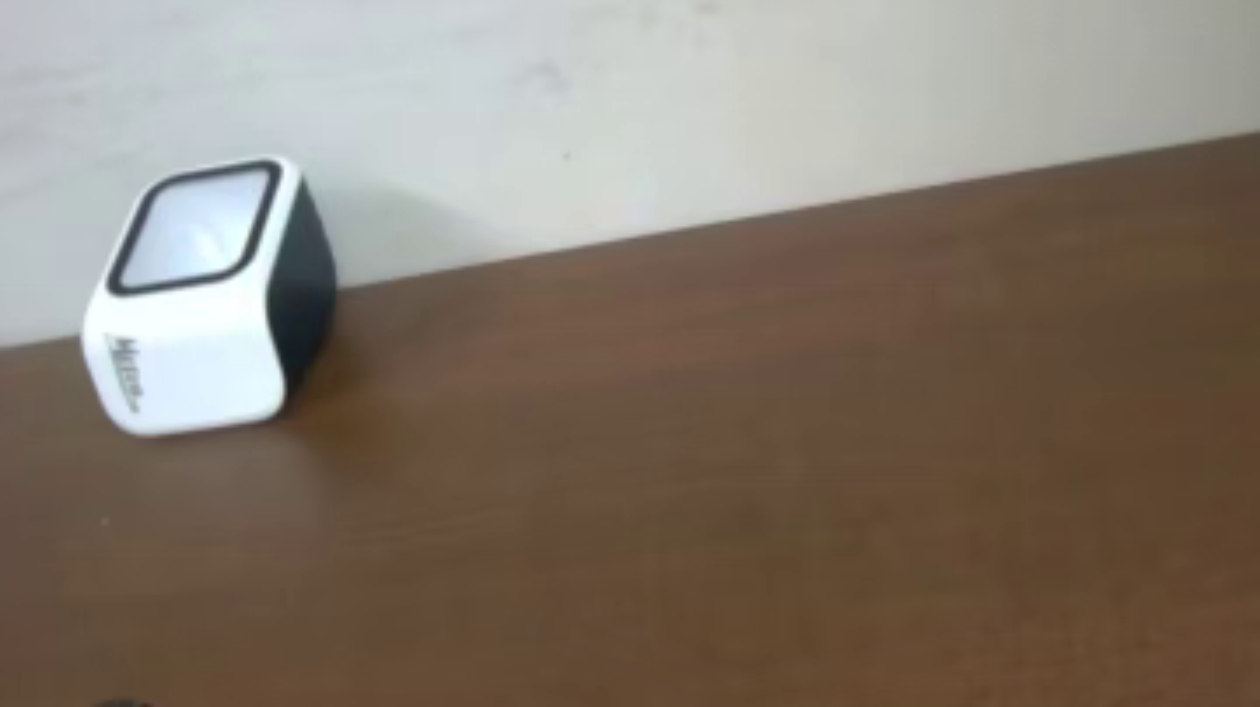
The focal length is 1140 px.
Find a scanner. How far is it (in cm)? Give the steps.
Position in the image: (208, 295)
Edges: (84, 317), (333, 279)
Span in the image = √((333 - 84)² + (317 - 279)²) = 252 px
Physical span ≈ 11.2 cm
Distance = focal length × physical span / span in the image = 1140 × 11.2 / 252 = 50.7 cm
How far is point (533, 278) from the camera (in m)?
0.606
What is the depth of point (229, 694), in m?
0.367
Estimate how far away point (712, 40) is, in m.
0.575
